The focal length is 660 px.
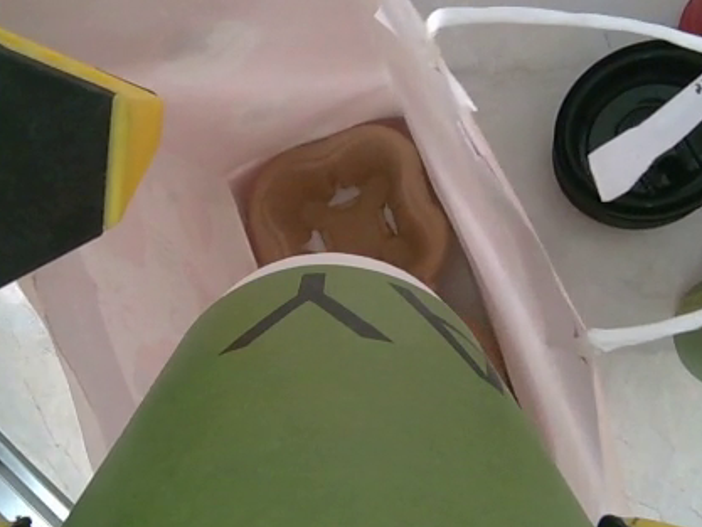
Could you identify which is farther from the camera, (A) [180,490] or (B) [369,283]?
(B) [369,283]

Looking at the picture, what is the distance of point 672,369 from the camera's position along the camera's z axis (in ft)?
1.269

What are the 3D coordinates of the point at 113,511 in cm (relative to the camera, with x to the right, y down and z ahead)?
(-2.5, 2.6, 6.7)

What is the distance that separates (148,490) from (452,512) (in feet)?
0.104

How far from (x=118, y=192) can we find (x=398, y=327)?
0.091 metres

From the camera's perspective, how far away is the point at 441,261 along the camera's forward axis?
370 mm

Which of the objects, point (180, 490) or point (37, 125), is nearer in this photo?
point (180, 490)

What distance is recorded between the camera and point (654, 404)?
387mm

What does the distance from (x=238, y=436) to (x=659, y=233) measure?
37.4cm

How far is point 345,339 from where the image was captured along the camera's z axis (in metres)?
0.095

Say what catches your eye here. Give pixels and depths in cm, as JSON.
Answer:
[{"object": "green coffee cup", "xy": [329, 522], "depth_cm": 6.0}]

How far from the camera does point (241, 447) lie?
7.2cm

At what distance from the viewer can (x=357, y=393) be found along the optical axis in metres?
0.082

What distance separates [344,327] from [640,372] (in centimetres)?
34.0

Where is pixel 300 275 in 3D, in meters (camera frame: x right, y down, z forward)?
(-0.009, 0.002, 0.118)

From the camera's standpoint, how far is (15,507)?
1.454ft

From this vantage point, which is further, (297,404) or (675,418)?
(675,418)

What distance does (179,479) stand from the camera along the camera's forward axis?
0.225ft
